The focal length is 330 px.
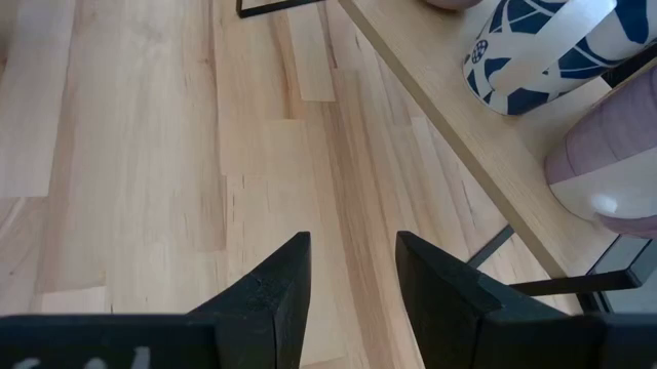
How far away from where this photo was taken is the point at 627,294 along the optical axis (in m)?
0.40

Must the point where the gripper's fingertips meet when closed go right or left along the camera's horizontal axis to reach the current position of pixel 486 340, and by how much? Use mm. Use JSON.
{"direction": "right", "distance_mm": 18}

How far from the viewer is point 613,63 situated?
0.620 feet

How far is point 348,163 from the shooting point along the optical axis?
37.0 centimetres

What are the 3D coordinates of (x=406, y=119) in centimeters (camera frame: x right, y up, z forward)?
(10.0, 8.6, 41.9)

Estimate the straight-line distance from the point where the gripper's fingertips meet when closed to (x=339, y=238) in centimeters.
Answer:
22.6

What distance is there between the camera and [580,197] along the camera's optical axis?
0.21m

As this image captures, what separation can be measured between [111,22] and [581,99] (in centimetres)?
47.1

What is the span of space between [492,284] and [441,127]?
0.611 feet

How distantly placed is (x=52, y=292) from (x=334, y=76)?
349 mm

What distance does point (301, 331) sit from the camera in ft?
0.28

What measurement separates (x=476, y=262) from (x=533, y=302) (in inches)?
13.14

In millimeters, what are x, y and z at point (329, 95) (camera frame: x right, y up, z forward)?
(3, 110, 399)

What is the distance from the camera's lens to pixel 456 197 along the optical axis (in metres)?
0.39

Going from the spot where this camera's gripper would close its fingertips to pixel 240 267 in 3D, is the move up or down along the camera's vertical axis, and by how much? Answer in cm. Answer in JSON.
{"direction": "down", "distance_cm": 5.2}

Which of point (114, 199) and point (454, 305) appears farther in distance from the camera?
point (114, 199)

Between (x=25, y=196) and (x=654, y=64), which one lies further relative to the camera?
(x=25, y=196)

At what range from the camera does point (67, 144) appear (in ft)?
0.96

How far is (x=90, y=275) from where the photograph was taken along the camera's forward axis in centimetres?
25.9

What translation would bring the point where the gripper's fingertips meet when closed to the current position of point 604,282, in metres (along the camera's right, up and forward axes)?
(0.148, -0.036, 0.079)

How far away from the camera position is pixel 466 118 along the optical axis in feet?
0.78

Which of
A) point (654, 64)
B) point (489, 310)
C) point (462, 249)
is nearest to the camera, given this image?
point (489, 310)

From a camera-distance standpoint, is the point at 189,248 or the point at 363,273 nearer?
the point at 189,248

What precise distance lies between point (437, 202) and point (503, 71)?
0.19m

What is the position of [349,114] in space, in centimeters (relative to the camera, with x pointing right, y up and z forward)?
(2.7, 8.7, 39.7)

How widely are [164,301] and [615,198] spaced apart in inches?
12.60

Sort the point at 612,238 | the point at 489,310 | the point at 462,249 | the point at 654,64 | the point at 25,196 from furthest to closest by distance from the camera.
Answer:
the point at 462,249, the point at 25,196, the point at 612,238, the point at 654,64, the point at 489,310
